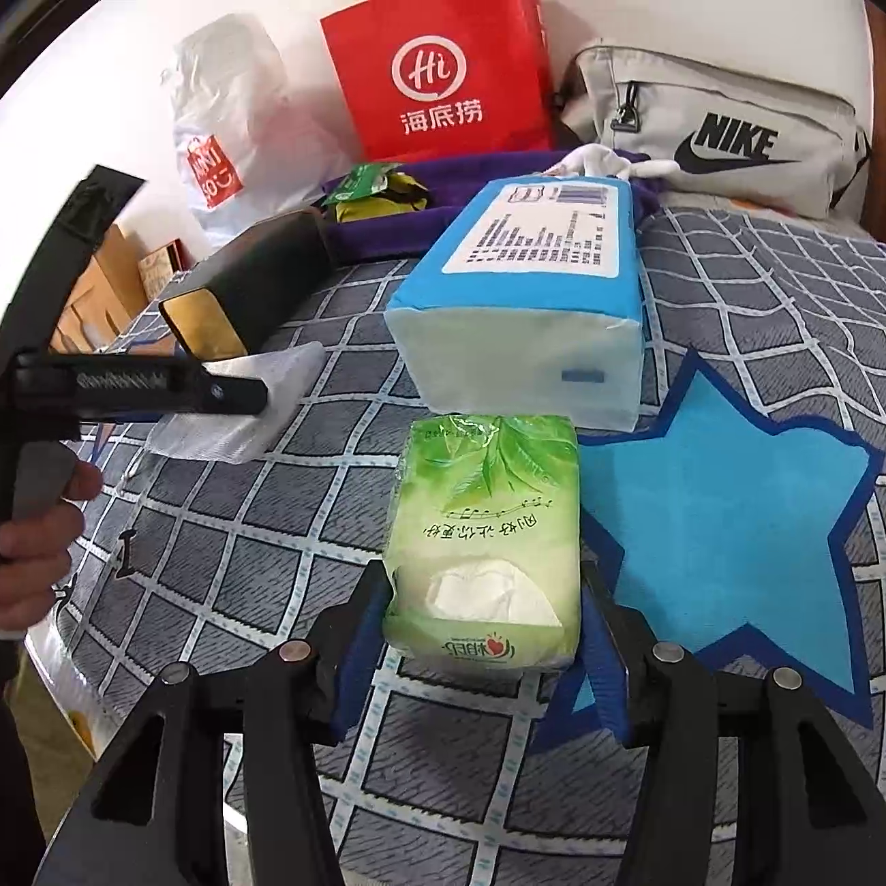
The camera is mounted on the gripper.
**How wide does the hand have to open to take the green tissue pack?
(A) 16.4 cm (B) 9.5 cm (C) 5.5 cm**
C

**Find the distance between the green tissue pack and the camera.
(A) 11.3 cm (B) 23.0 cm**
A

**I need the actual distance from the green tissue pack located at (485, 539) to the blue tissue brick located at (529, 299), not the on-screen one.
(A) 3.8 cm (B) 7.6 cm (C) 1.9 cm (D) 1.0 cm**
B

